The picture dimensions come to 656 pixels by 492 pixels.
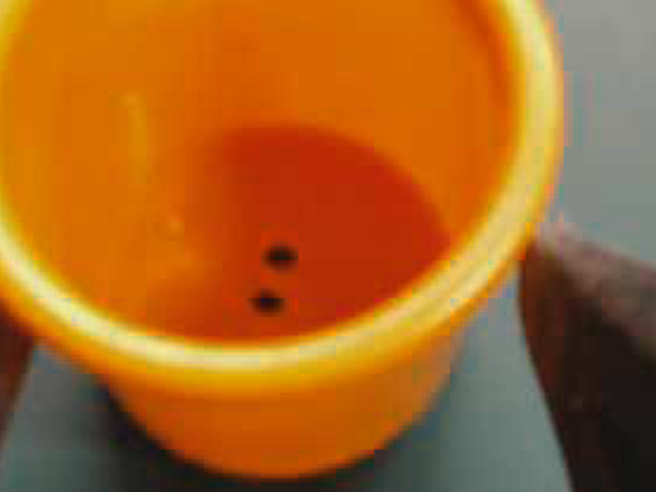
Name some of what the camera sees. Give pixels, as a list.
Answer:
- cup [247,128]

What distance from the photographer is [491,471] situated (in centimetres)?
18.5

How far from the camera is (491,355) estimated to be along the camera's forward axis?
0.191 meters

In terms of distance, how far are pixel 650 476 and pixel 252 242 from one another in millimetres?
58

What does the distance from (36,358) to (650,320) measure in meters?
0.091

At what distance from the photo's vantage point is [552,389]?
0.154 m

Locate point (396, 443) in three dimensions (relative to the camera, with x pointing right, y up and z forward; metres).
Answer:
(0.008, -0.024, 0.186)

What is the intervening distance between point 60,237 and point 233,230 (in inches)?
1.25

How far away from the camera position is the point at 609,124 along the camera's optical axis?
0.201 meters

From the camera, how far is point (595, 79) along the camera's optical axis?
0.204 meters

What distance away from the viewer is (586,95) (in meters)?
0.203

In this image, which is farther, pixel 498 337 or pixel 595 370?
pixel 498 337

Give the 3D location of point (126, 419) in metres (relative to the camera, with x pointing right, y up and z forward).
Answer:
(-0.025, -0.022, 0.187)

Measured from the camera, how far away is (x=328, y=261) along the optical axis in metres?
0.176

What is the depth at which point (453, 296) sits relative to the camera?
0.122 metres
